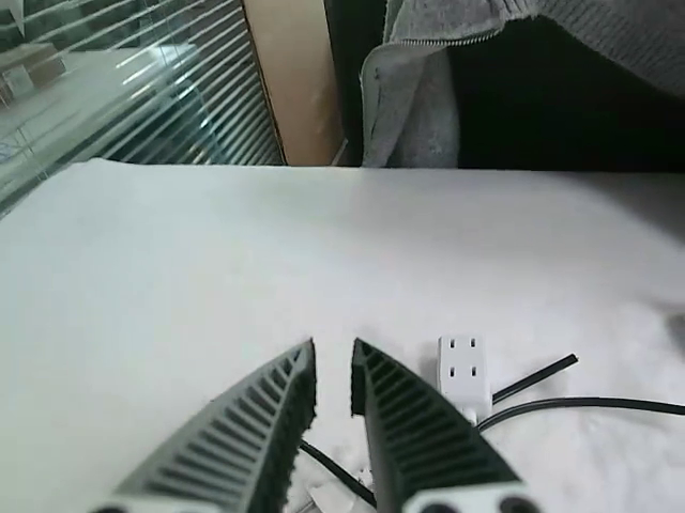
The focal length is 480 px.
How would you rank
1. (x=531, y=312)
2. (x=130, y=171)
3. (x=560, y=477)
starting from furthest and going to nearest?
(x=130, y=171) > (x=531, y=312) > (x=560, y=477)

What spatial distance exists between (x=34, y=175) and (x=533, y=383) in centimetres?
62.0

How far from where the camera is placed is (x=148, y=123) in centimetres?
82.4

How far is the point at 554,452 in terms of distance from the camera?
0.255 metres

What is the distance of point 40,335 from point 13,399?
0.061 meters

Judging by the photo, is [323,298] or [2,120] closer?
[323,298]

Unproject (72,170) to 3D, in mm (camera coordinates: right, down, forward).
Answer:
(-335, -109, 600)

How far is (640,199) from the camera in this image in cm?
41.5

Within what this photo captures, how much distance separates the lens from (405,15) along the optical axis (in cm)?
37.2

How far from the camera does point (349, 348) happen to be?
326 millimetres

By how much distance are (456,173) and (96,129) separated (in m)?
0.545

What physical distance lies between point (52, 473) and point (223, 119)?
2.731ft

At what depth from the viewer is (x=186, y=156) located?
35.95 inches

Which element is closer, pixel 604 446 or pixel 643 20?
pixel 604 446

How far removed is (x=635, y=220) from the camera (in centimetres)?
39.4

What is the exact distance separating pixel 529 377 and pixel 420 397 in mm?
210

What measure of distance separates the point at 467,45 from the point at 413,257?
212 millimetres

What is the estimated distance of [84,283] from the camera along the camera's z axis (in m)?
0.423

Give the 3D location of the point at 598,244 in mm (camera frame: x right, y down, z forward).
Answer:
(199, -11, 378)

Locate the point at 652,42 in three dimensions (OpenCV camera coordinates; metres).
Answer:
(0.229, -0.161, 0.358)

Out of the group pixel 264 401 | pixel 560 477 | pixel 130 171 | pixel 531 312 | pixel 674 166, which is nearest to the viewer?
pixel 264 401

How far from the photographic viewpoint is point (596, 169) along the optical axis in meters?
0.479
